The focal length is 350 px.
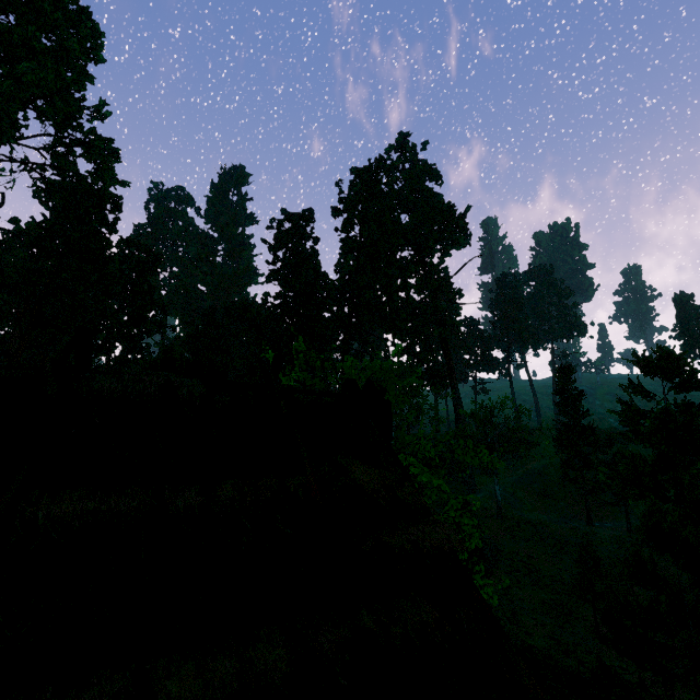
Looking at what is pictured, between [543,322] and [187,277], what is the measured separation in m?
72.6

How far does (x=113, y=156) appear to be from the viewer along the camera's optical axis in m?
34.8

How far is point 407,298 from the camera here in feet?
184

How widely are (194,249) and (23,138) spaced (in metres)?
40.6

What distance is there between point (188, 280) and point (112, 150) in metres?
34.0

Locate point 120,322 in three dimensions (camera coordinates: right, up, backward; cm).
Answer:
(-2124, 258, -3244)

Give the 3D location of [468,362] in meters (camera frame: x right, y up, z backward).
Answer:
(23.18, -2.46, -68.38)

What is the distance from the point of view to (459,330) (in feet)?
142

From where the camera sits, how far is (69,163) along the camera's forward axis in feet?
113

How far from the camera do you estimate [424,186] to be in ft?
176

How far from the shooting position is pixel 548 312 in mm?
71375

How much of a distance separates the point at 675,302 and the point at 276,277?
76.4 metres

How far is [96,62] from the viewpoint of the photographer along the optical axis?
3481cm

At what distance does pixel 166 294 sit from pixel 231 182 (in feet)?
105

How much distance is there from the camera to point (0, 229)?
1199 inches

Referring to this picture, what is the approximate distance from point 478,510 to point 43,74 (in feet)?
171

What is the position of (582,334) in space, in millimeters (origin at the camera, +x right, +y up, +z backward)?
(45613, 3112, -68688)

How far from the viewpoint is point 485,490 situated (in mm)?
40812
